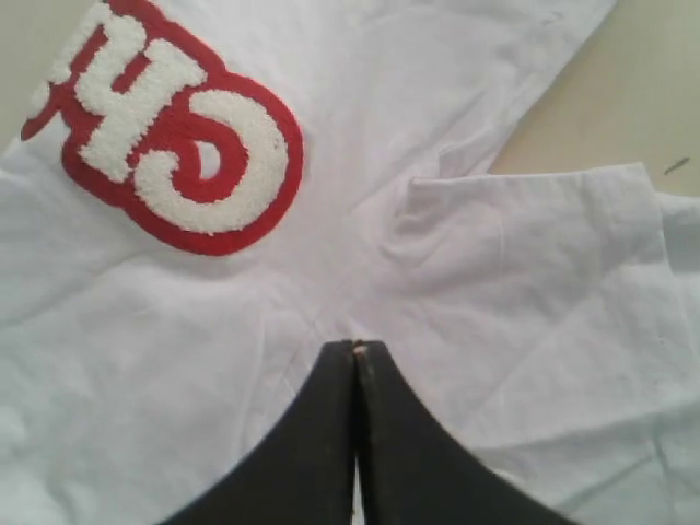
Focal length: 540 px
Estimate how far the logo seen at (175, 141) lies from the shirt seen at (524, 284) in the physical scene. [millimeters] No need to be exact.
Straight line: 190 millimeters.

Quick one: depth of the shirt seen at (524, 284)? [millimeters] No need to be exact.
The depth is 254 millimeters.

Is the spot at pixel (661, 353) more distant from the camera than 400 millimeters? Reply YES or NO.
NO

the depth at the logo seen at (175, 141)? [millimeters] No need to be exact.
284 millimeters, roughly.

